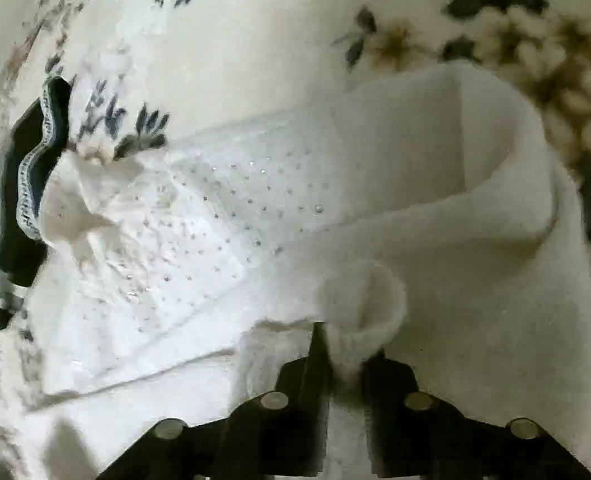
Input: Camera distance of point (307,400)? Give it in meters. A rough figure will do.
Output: 0.08
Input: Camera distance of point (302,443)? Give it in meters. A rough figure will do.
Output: 0.07
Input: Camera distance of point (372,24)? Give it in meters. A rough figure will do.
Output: 0.18
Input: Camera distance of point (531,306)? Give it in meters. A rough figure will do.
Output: 0.10
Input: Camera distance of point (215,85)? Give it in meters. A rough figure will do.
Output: 0.24
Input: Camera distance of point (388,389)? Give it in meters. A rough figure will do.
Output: 0.08
